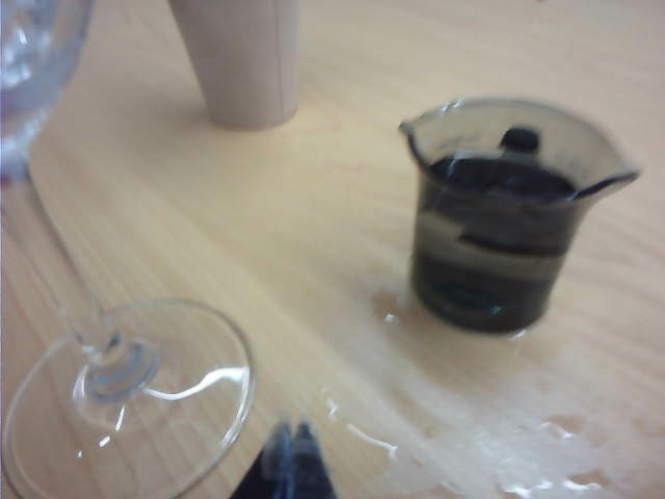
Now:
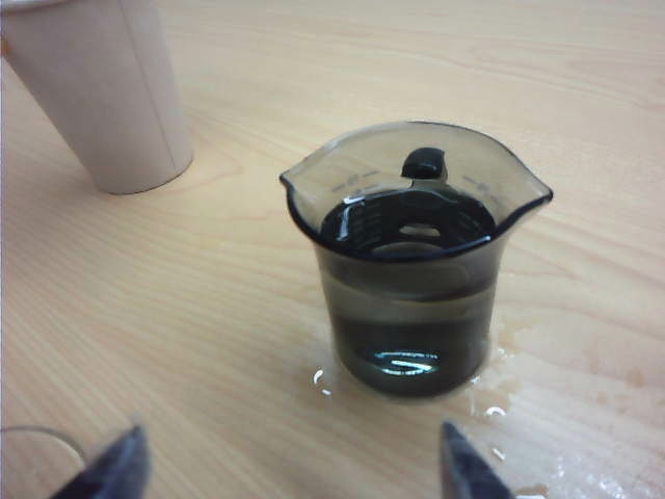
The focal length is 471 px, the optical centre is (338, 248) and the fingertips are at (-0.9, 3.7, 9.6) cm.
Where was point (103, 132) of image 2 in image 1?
[232, 72]
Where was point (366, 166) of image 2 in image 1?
[470, 131]
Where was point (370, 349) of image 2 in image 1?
[446, 281]
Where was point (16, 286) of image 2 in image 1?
[141, 187]
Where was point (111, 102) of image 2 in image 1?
[246, 47]
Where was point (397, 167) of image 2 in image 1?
[497, 137]
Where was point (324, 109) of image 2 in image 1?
[419, 86]
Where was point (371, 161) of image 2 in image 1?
[476, 128]
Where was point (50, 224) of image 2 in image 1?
[171, 143]
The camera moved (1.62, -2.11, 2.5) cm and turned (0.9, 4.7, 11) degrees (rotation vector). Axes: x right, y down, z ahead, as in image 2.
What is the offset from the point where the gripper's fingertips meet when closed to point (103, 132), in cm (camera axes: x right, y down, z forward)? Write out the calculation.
In image 1: (232, 72)
Lens distortion: small
Without the rotation = (232, 72) rotated by (-0.9, -4.7, -11) degrees = (160, 104)
Disparity in x = 160 − 103 = 57 px
Pixels from centre = 160 − 338 = -178 px
Depth = (focal length × move right − pixels from centre × move ahead) / disparity = (471 × 1.62 − (-178) × 2.5) / 57 = (763.02 − (-445)) / 57 = 1208.02 / 57 = 21.2 cm
Right of the camera = (x − centre x) × depth / focal length = (103 − 338) × 21.2 / 471 = -10.6 cm
Down from the camera = (y − centre y) × depth / focal length = (132 − 248) × 21.2 / 471 = -5.2 cm
From the fingertips = (right, down, depth) − fingertips = (-10.6, -5.2, 21.2) − (-0.9, 3.7, 9.6) = (-9.7, -8.9, 11.6) cm
Between the fingers? no
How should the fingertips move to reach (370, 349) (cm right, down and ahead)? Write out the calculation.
In image 1: (446, 281)
Lens distortion: small
Without the rotation = (446, 281) rotated by (-0.9, -4.7, -11) degrees = (411, 271)
Disparity in y = 271 − 349 = -78 px
Pixels from centre = 271 − 248 = 23 px
Depth = (focal length × move down − pixels from centre × move ahead) / disparity = (471 × (-2.11) − 23 × 2.5) / (-78) = (-993.81 − 57.5) / (-78) = -1051.31 / (-78) = 13.5 cm
Right of the camera = (x − centre x) × depth / focal length = (370 − 338) × 13.5 / 471 = 0.9 cm
Down from the camera = (y − centre y) × depth / focal length = (349 − 248) × 13.5 / 471 = 2.9 cm
From the fingertips = (right, down, depth) − fingertips = (0.9, 2.9, 13.5) − (-0.9, 3.7, 9.6) = (1.8, -0.8, 3.9) cm
Between the fingers? no
